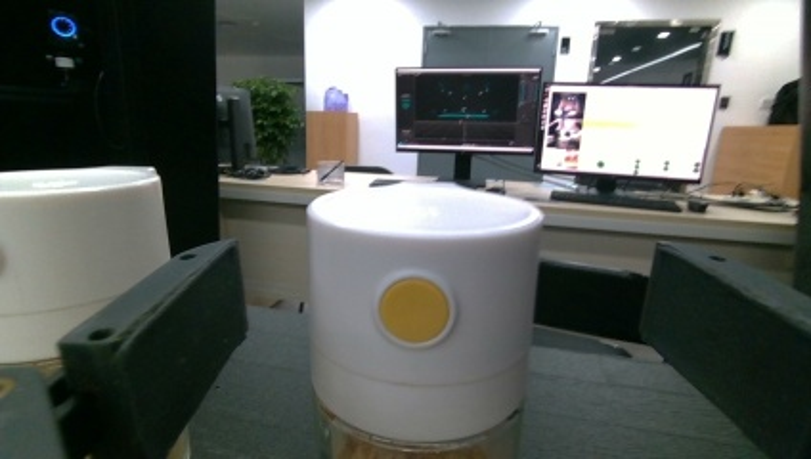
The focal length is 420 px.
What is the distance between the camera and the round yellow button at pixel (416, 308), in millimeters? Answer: roughly 83 mm
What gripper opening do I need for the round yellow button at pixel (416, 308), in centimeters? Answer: roughly 1.4 cm
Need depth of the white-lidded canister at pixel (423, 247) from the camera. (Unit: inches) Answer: roughly 3.2 in
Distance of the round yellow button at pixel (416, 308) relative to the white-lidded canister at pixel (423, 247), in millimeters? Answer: roughly 13 mm
